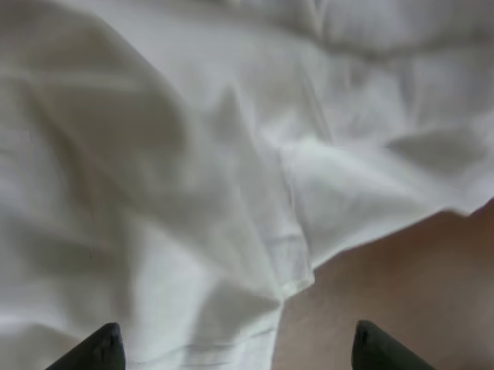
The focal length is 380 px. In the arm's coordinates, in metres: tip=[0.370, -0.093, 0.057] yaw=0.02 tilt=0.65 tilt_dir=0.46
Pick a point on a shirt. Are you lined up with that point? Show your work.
Shirt: pixel (215, 302)
Where the gripper would land if lowered straight down: (138, 262)
Offset right in the picture ≈ 0.036 m
Offset up in the picture ≈ -0.027 m
Picture right, in the arm's axes = (cos(yaw), sin(yaw)) = (cos(0.02), sin(0.02)) = (1.000, 0.020)
Picture up, in the arm's axes = (-sin(yaw), cos(yaw)) = (-0.020, 1.000)
Move = offset right × picture right + offset up × picture up = 0.036 × (1.000, 0.020) + (-0.027) × (-0.020, 1.000) = (0.037, -0.026) m
New position = tip + move = (0.370, -0.093) + (0.037, -0.026) = (0.407, -0.119) m
Distance to move = √(0.037² + (-0.026)²) = 0.045 m
Lined up (within 0.02 m)? 0.045 ≥ 0.02, so no
